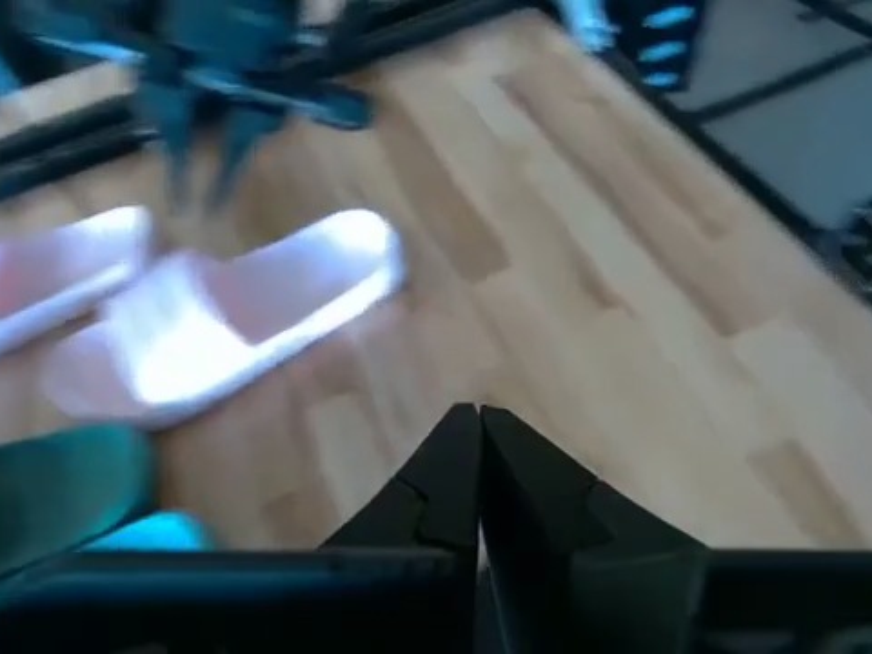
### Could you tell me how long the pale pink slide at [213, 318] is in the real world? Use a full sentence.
The longest side of the pale pink slide at [213, 318] is approximately 256 millimetres.

